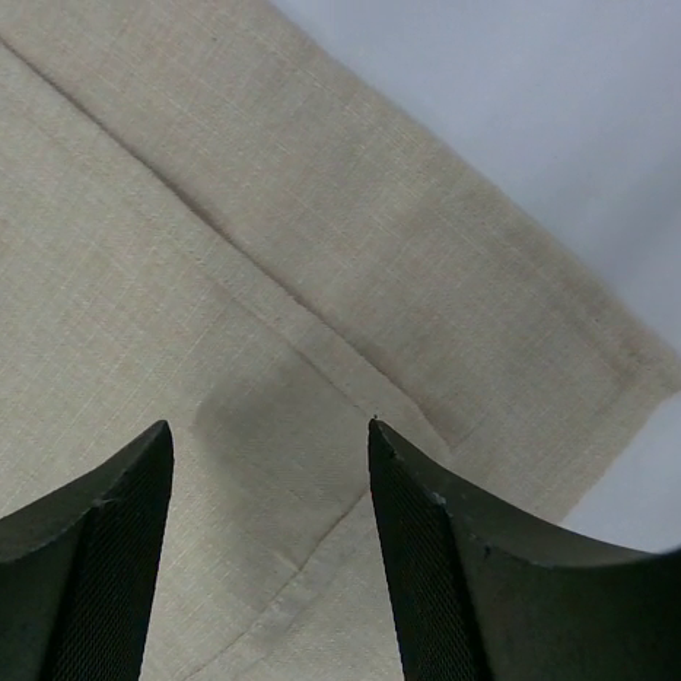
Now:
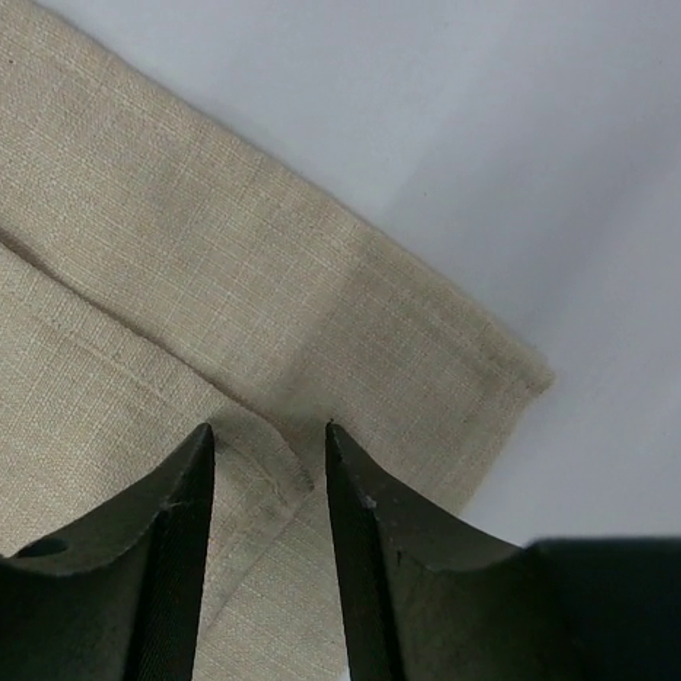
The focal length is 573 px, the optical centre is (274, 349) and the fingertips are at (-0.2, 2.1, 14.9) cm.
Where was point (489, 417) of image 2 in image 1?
[621, 411]
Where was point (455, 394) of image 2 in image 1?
[590, 386]
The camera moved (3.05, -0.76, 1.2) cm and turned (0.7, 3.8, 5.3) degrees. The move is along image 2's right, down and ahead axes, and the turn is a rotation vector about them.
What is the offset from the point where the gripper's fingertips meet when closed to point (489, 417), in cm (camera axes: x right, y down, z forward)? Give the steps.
In image 1: (621, 411)
Lens distortion: small
With the camera's turn undone = (621, 411) rotated by (-0.7, -3.8, -5.3) degrees = (576, 386)
Shift in x = 576 − 489 = 87 px
Pixels from centre = 576 − 274 = 302 px
Depth = (focal length × move right − pixels from centre × move ahead) ÷ shift = (573 × 3.05 − 302 × 1.2) ÷ 87 = (1747.65 − 362.4) ÷ 87 = 1385.25 ÷ 87 = 15.9 cm
Right of the camera = (x − centre x) × depth ÷ focal length = (489 − 274) × 15.9 ÷ 573 = 6.0 cm
Down from the camera = (y − centre y) × depth ÷ focal length = (417 − 349) × 15.9 ÷ 573 = 1.9 cm
Offset = (right, down, depth) − fingertips = (6.0, 1.9, 15.9) − (-0.2, 2.1, 14.9) = (6.2, -0.2, 1.0) cm
Between the fingers? no
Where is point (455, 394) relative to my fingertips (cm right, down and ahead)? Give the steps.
In image 1: (590, 386)
Lens distortion: small
With the camera's turn undone = (590, 386) rotated by (-0.7, -3.8, -5.3) degrees = (545, 365)
Shift in x = 545 − 455 = 90 px
Pixels from centre = 545 − 274 = 271 px
Depth = (focal length × move right − pixels from centre × move ahead) ÷ shift = (573 × 3.05 − 271 × 1.2) ÷ 90 = (1747.65 − 325.2) ÷ 90 = 1422.45 ÷ 90 = 15.8 cm
Right of the camera = (x − centre x) × depth ÷ focal length = (455 − 274) × 15.8 ÷ 573 = 5.0 cm
Down from the camera = (y − centre y) × depth ÷ focal length = (394 − 349) × 15.8 ÷ 573 = 1.2 cm
Offset = (right, down, depth) − fingertips = (5.0, 1.2, 15.8) − (-0.2, 2.1, 14.9) = (5.2, -0.9, 0.9) cm
Between the fingers? no
